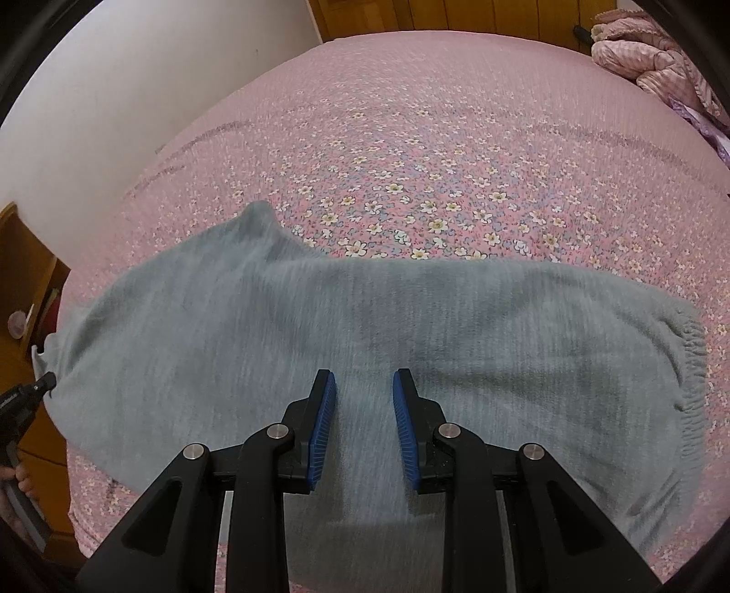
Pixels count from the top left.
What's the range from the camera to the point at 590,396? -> 3.6 inches
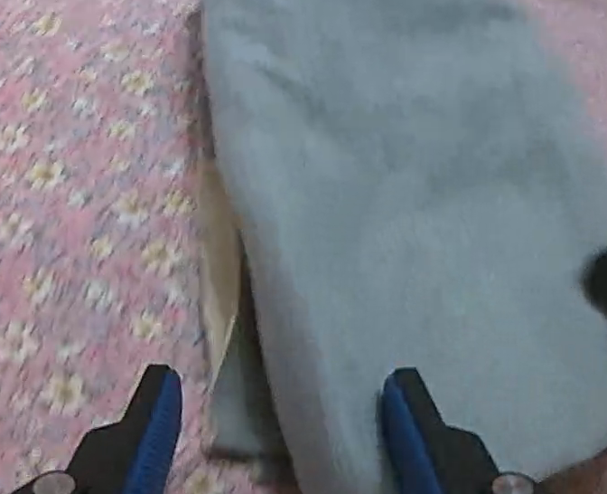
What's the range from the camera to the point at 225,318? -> 7.2 inches
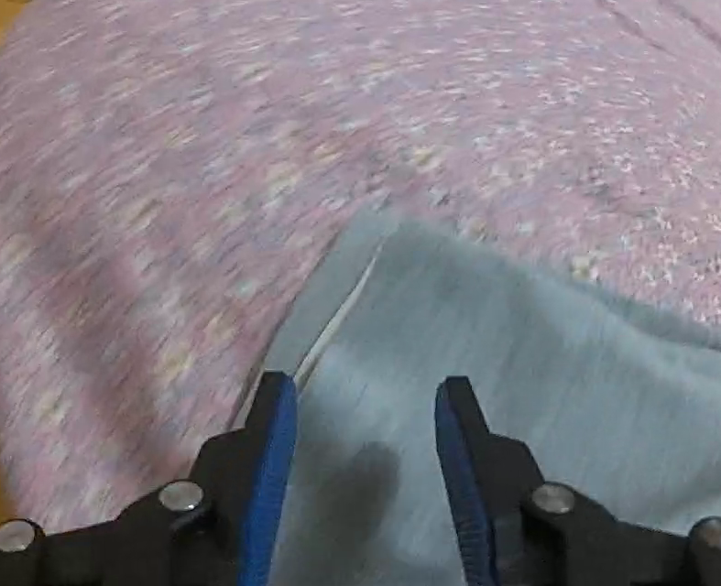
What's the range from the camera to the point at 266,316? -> 7.0 inches
